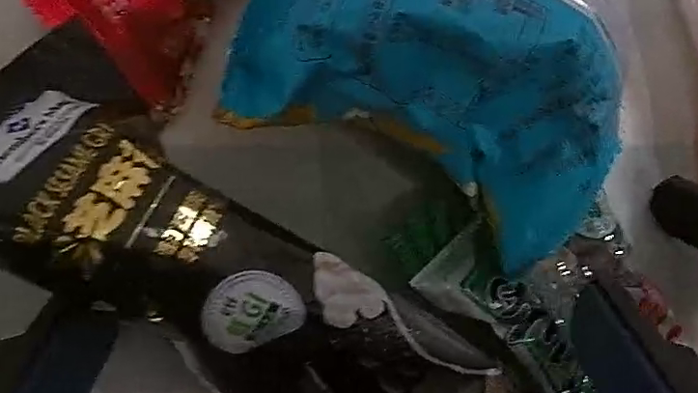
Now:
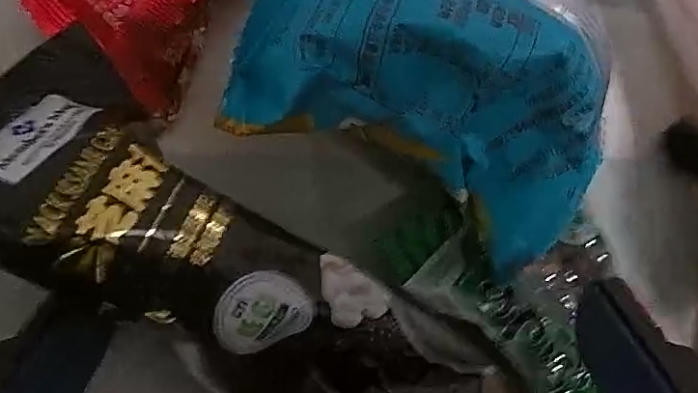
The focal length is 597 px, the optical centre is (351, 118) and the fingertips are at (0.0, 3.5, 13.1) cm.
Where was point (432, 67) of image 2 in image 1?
[436, 56]
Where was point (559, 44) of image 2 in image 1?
[569, 31]
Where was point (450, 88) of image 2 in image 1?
[455, 78]
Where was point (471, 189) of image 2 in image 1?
[481, 183]
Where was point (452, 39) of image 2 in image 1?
[455, 27]
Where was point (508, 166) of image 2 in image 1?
[519, 158]
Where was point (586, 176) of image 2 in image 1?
[602, 167]
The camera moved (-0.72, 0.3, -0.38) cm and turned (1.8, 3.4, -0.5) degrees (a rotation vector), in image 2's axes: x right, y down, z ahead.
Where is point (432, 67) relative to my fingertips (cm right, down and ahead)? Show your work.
In image 1: (436, 56)
Lens distortion: small
With the camera's turn undone = (436, 56) rotated by (-1.8, -3.4, 0.5) degrees = (400, 76)
Shift in x = 400 - 432 = -32 px
Pixels from centre = 400 - 351 = 49 px
Depth = (focal length * move right - pixels from centre * move ahead) / shift = (597 * (-0.72) - 49 * (-0.38)) / (-32) = (-429.84 - (-18.62)) / (-32) = -411.22 / (-32) = 12.9 cm
Right of the camera = (x - centre x) * depth / focal length = (432 - 351) * 12.9 / 597 = 1.8 cm
Down from the camera = (y - centre y) * depth / focal length = (67 - 118) * 12.9 / 597 = -1.1 cm
From the fingertips = (right, down, depth) - fingertips = (1.8, -1.1, 12.9) - (0.0, 3.5, 13.1) = (1.8, -4.6, -0.2) cm
Between the fingers? no
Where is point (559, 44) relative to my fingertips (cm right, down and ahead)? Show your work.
In image 1: (569, 31)
Lens distortion: small
With the camera's turn undone = (569, 31) rotated by (-1.8, -3.4, 0.5) degrees = (530, 53)
Shift in x = 530 - 559 = -29 px
Pixels from centre = 530 - 351 = 179 px
Depth = (focal length * move right - pixels from centre * move ahead) / shift = (597 * (-0.72) - 179 * (-0.38)) / (-29) = (-429.84 - (-68.02)) / (-29) = -361.82 / (-29) = 12.5 cm
Right of the camera ≈ 4.6 cm
Down from the camera ≈ -1.6 cm
From the fingertips = (right, down, depth) - fingertips = (4.6, -1.6, 12.5) - (0.0, 3.5, 13.1) = (4.6, -5.1, -0.6) cm
Between the fingers? no
